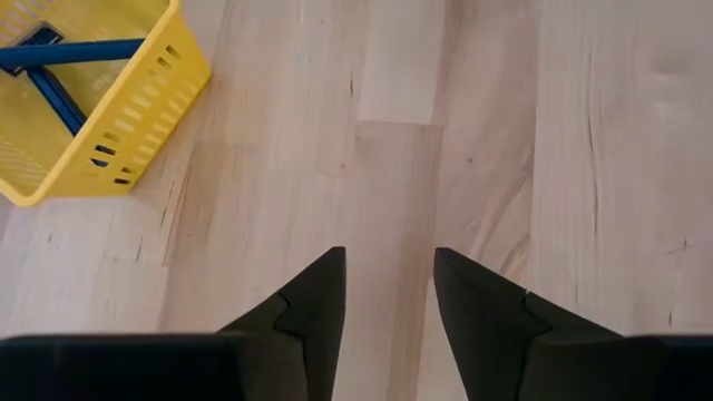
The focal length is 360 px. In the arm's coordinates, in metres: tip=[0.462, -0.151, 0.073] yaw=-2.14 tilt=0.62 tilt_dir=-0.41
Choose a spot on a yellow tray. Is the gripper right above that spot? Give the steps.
Yellow tray: pixel (137, 93)
Where the gripper would land: (397, 280)
Gap right in the picture ≈ -0.115 m
Gap up in the picture ≈ 0.082 m
Picture right, in the arm's axes = (cos(yaw), sin(yaw)) = (cos(-2.14), sin(-2.14)) = (-0.539, -0.842)
Picture up, in the arm's axes = (-sin(yaw), cos(yaw)) = (0.842, -0.539)
Move = gap right × picture right + gap up × picture up = -0.115 × (-0.539, -0.842) + 0.082 × (0.842, -0.539) = (0.131, 0.053) m
New position = tip + move = (0.462, -0.151) + (0.131, 0.053) = (0.593, -0.098) m
Distance to move = √(0.131² + 0.053²) = 0.141 m
Lined up (within 0.02 m)? 0.141 ≥ 0.02, so no
